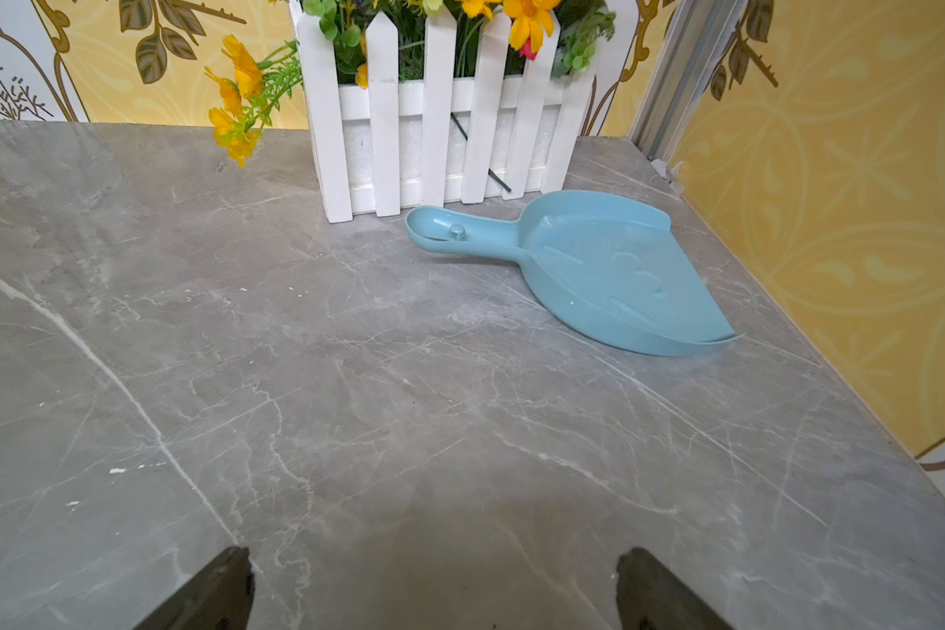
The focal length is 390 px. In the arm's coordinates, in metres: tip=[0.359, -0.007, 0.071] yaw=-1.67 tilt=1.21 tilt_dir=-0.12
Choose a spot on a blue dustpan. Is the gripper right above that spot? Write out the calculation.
Blue dustpan: at (607, 268)
Spot straight below the gripper: (418, 623)
Error right in the image ≈ 0.127 m
Error up in the image ≈ 0.197 m
Image right, in the arm's axes = (cos(yaw), sin(yaw)) = (cos(-1.67), sin(-1.67)) = (-0.099, -0.995)
Image up, in the arm's axes = (-sin(yaw), cos(yaw)) = (0.995, -0.099)
Move = error right × image right + error up × image up = 0.127 × (-0.099, -0.995) + 0.197 × (0.995, -0.099) = (0.183, -0.146) m
Target = tip + move = (0.359, -0.007) + (0.183, -0.146) = (0.542, -0.153) m
Length of the move = √(0.183² + (-0.146)²) = 0.234 m
Lined up (within 0.02 m)? 0.234 ≥ 0.02, so no
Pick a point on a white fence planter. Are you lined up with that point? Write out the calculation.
White fence planter: at (395, 157)
Spot straight below the gripper: (418, 623)
Error right in the image ≈ -0.025 m
Error up in the image ≈ 0.252 m
Image right, in the arm's axes = (cos(yaw), sin(yaw)) = (cos(-1.67), sin(-1.67)) = (-0.099, -0.995)
Image up, in the arm's axes = (-sin(yaw), cos(yaw)) = (0.995, -0.099)
Move = error right × image right + error up × image up = -0.025 × (-0.099, -0.995) + 0.252 × (0.995, -0.099) = (0.253, 0.000) m
Target = tip + move = (0.359, -0.007) + (0.253, 0.000) = (0.612, -0.007) m
Length of the move = √(0.253² + 0.000²) = 0.253 m
Lined up (within 0.02 m)? 0.253 ≥ 0.02, so no
